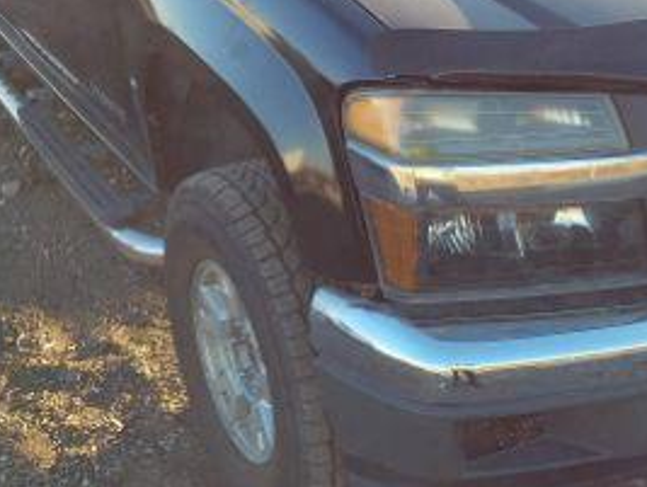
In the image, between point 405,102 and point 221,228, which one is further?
point 221,228

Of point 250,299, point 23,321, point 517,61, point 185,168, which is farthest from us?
point 23,321

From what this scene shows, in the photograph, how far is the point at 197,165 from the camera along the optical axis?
2933 millimetres

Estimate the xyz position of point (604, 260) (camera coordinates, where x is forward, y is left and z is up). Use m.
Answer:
(1.99, -0.48, -0.03)

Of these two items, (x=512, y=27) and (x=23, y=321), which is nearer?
(x=512, y=27)

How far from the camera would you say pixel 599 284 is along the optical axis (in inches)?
78.4

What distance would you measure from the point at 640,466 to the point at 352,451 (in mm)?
513

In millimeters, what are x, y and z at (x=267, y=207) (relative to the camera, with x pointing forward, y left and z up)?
(2374, 108, 72)

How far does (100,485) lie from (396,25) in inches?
61.9

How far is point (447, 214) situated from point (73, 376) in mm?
1872

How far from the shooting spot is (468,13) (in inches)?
79.5

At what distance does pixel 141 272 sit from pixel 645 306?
7.74 ft

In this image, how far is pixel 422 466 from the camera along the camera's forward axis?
204 centimetres

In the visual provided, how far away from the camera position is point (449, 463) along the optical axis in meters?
2.02

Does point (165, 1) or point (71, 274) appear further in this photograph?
point (71, 274)

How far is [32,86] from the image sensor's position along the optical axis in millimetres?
4497

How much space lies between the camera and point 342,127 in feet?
6.67

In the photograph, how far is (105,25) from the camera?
3121mm

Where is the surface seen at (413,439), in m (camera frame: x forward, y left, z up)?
(2.01, -0.15, -0.33)

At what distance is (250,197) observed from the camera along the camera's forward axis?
7.88 feet

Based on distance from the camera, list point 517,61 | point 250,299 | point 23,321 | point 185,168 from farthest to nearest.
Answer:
point 23,321 > point 185,168 > point 250,299 > point 517,61

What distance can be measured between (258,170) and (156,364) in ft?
4.02

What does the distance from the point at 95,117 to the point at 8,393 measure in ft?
2.70
